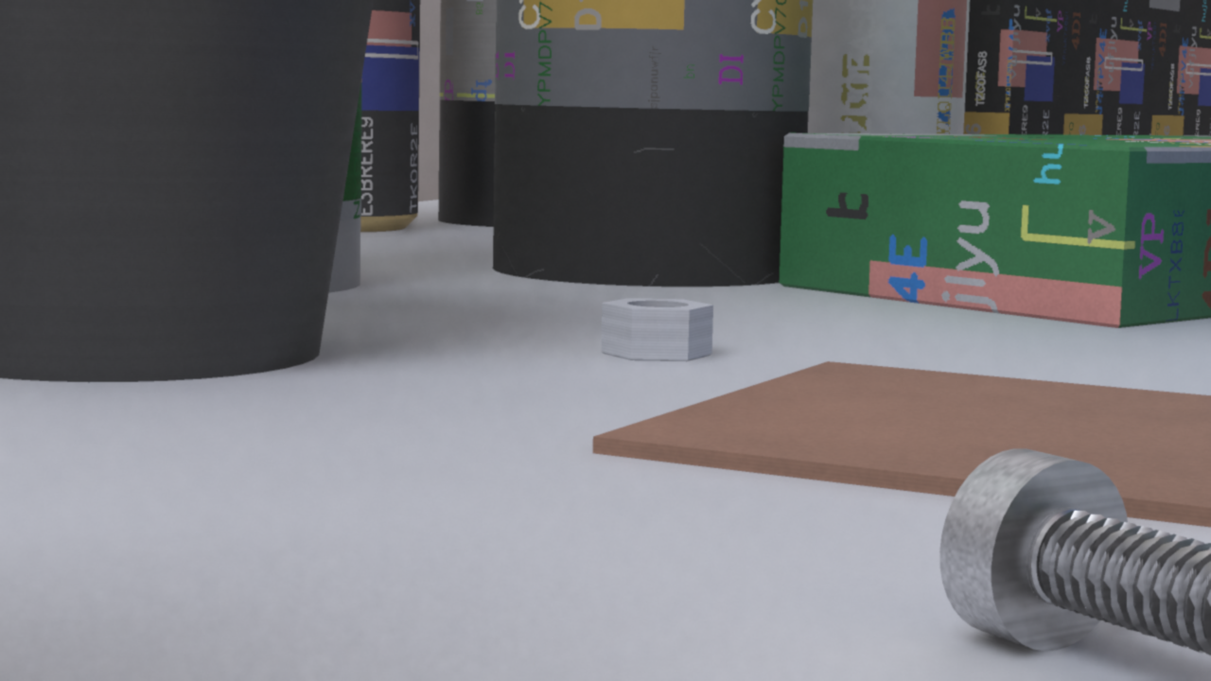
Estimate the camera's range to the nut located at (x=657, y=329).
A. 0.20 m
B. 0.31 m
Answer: B
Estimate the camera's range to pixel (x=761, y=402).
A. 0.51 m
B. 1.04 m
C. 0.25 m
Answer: C
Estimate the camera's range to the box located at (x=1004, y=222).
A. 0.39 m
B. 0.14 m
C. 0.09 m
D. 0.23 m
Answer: A
